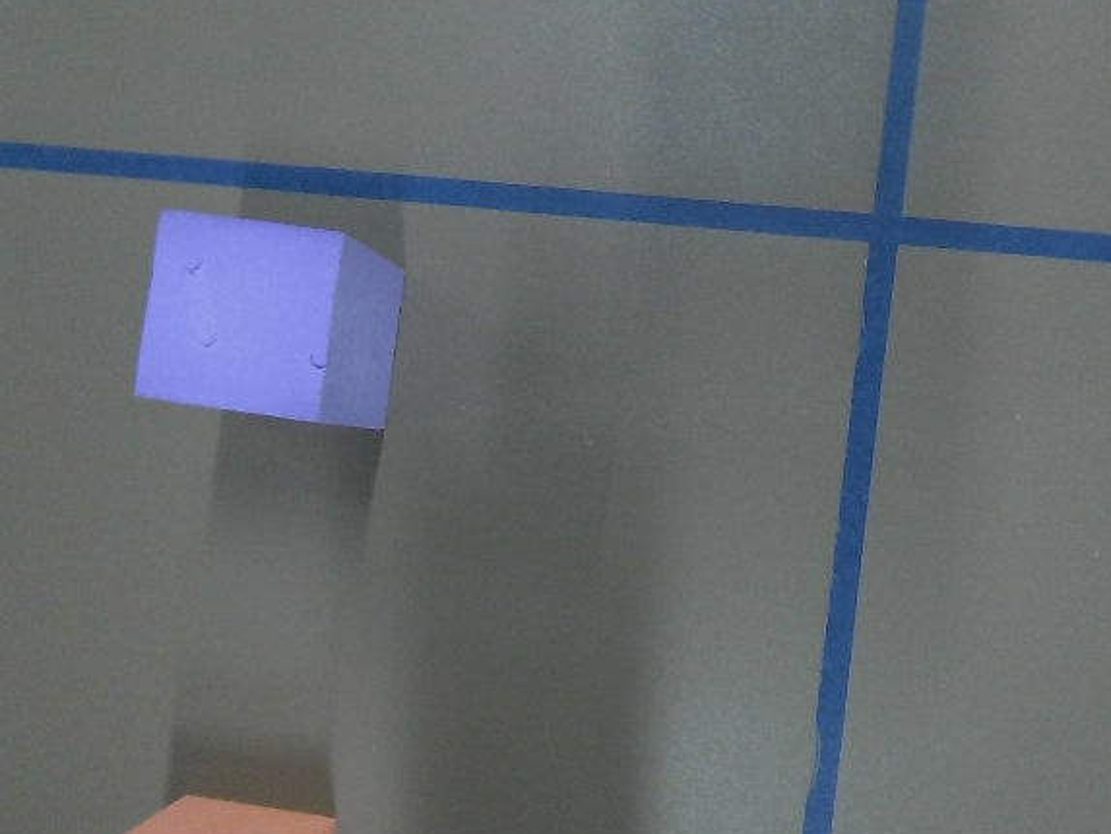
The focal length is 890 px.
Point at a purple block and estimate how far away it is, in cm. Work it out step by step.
Pixel: (274, 320)
Edge pixels: (148, 301), (396, 337)
Apparent span = sqrt((396 - 148)^2 + (337 - 301)^2) = 251 px
Real span: about 8.1 cm
Depth = focal length * real span / apparent span = 890 * 8.1 / 251 = 28.7 cm
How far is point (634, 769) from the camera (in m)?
0.331
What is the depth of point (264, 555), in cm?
34.1
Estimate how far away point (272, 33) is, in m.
0.342
